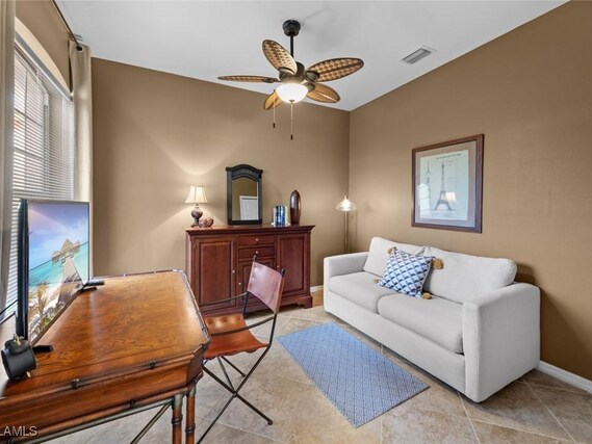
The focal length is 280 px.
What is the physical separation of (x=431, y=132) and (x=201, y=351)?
3.30 meters

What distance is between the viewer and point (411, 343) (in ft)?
7.46

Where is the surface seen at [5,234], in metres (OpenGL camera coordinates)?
(-1.38, -0.06, -1.32)

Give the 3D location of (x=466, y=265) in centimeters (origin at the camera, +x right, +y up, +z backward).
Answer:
(156, -40, -252)

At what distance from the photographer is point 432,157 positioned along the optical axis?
318cm

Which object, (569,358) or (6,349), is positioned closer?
(6,349)

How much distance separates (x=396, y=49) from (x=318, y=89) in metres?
0.98

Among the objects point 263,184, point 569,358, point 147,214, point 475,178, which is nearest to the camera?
point 569,358

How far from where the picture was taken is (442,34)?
2.52m

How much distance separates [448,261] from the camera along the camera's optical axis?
8.75 feet

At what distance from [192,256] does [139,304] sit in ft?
5.32

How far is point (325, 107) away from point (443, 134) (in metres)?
1.93

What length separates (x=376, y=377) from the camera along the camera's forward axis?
2180mm

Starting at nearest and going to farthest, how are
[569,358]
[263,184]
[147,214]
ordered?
[569,358], [147,214], [263,184]

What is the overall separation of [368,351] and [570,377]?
59.9 inches

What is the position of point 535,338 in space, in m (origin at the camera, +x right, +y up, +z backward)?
(1.94, -0.95, -2.23)

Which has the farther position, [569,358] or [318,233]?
[318,233]

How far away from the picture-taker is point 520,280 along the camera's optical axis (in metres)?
2.44

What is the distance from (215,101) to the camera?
3.59 m

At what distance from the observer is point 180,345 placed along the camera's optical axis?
103 centimetres

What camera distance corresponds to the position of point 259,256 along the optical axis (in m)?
3.36

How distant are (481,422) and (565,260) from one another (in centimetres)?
143
